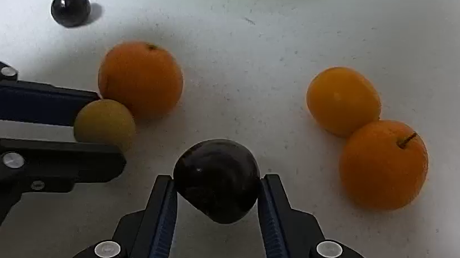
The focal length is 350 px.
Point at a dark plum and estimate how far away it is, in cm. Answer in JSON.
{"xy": [216, 180], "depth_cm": 10.5}
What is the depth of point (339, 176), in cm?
14.4
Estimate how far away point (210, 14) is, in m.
0.230
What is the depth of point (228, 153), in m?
0.111
